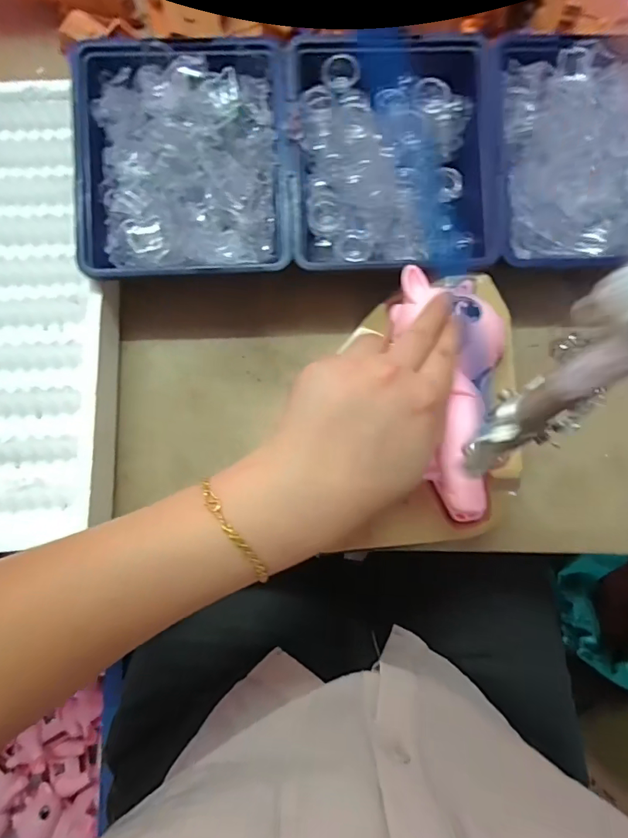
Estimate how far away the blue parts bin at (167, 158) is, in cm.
32.4
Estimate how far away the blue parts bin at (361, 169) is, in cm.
33.0
